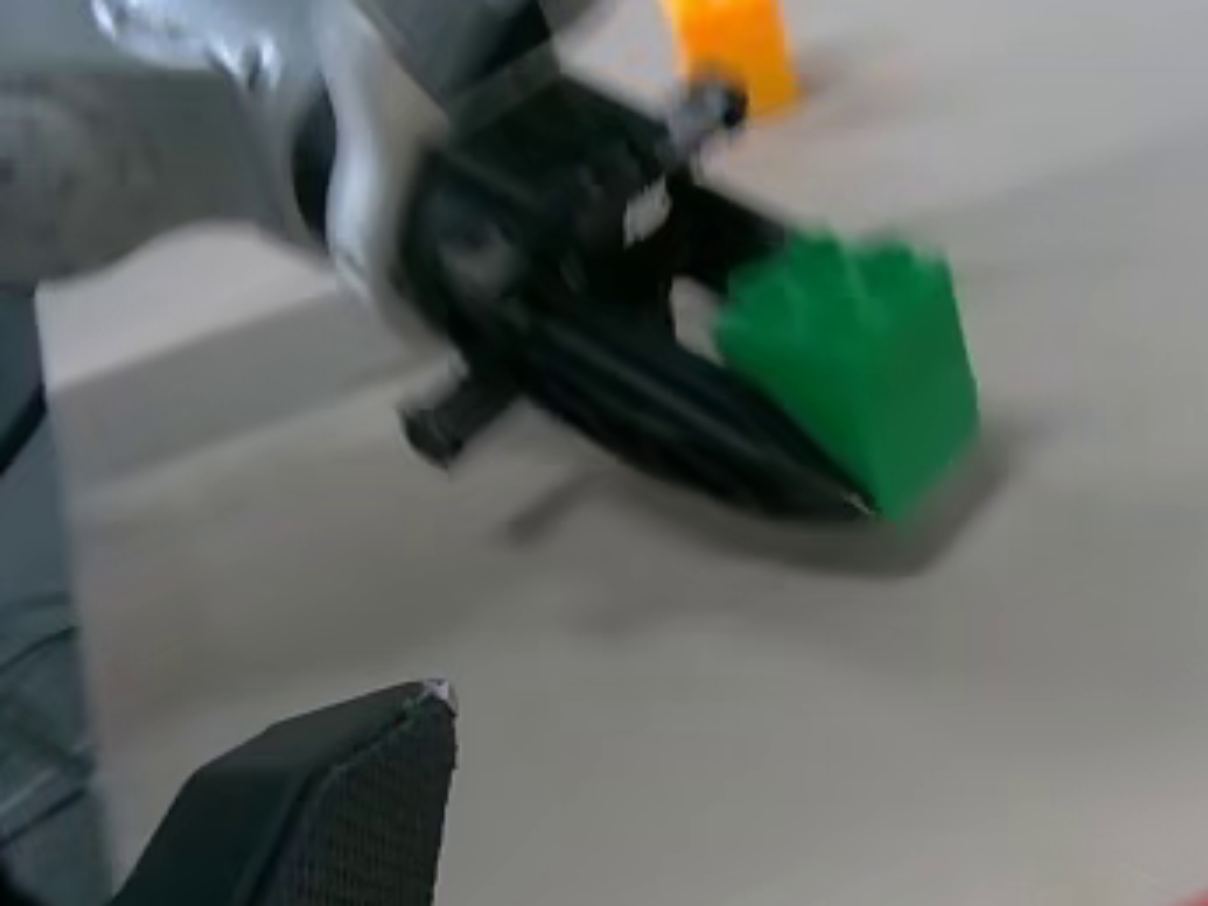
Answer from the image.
the green cube located at <842, 330> how wide
(in centimeters) Answer in a sentence. Edge to edge, the green cube located at <842, 330> spans 5.0 centimetres.
How much distance separates the camera from the green cube located at <842, 330> (centimeters)? Answer in a sentence. The green cube located at <842, 330> is at a depth of 23.8 centimetres.
